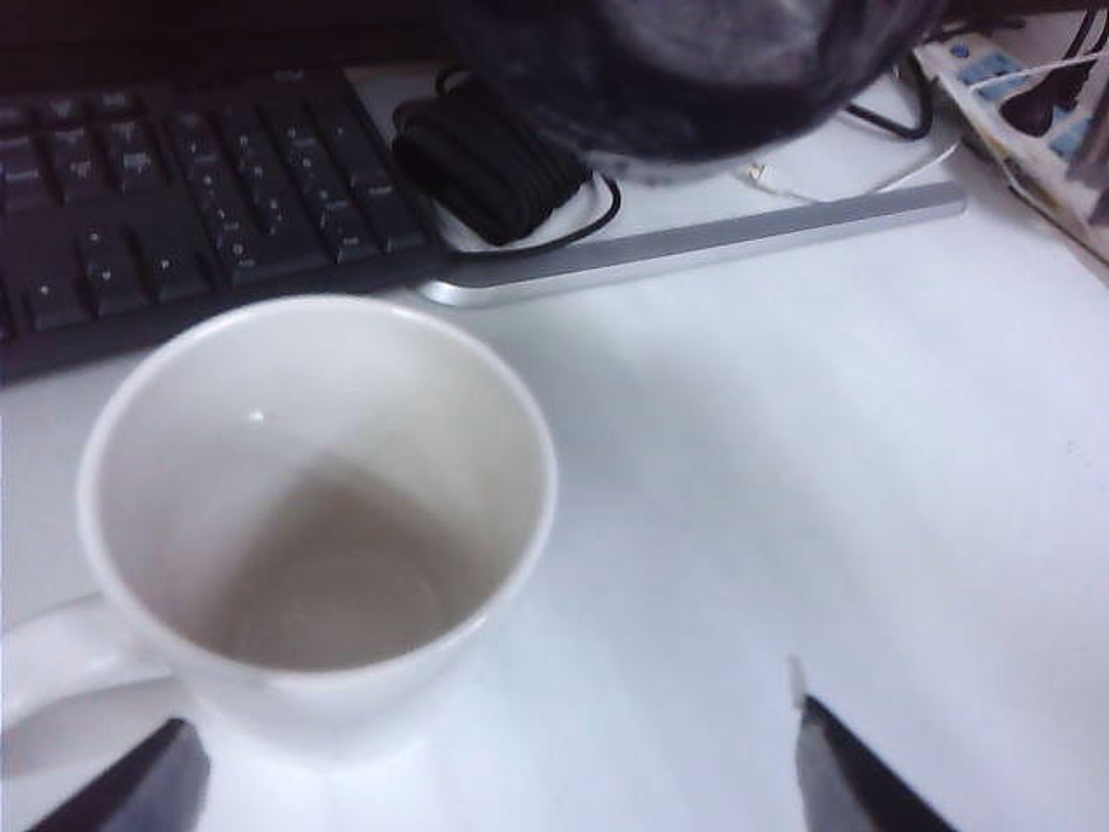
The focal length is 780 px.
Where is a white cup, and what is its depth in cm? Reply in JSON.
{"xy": [317, 481], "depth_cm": 21.4}
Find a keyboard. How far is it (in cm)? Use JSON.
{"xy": [163, 207], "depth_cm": 29.4}
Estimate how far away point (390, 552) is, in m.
0.25
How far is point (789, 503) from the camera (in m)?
0.31
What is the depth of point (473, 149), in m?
0.34
